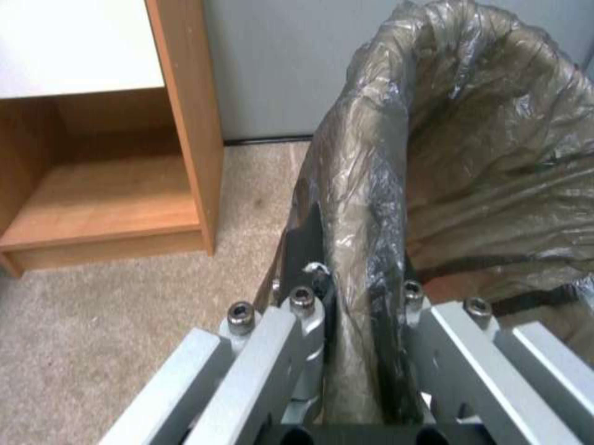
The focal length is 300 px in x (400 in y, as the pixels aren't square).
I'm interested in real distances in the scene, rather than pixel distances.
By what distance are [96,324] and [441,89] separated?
1.892 ft

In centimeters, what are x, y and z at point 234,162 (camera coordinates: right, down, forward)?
(-16.1, -12.3, 78.3)

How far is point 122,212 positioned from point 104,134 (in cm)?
25.7

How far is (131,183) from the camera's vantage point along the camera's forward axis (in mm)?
633

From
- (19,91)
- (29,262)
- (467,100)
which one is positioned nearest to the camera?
(467,100)

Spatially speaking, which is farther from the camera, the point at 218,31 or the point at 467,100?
the point at 218,31

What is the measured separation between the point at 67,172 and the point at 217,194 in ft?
1.067

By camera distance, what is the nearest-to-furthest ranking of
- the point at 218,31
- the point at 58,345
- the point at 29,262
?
1. the point at 58,345
2. the point at 29,262
3. the point at 218,31

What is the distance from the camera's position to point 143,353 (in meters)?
0.487

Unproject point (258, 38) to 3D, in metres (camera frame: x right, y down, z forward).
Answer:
(-0.090, -0.323, 0.694)

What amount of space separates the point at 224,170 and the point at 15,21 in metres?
0.439

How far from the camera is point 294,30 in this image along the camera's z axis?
2.277ft

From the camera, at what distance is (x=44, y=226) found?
0.561 meters

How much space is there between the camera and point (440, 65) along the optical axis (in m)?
0.167

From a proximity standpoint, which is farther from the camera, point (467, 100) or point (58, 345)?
point (58, 345)

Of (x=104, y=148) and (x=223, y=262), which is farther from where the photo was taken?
(x=104, y=148)

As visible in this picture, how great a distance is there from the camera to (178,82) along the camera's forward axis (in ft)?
1.460

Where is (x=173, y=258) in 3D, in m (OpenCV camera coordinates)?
(-0.245, 0.049, 0.600)

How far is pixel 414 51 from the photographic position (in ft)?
0.494

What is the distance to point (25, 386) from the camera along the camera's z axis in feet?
1.494

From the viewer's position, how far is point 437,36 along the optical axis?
15.7 cm

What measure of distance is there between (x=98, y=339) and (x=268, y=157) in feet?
1.564

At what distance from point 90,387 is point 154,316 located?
4.59 inches
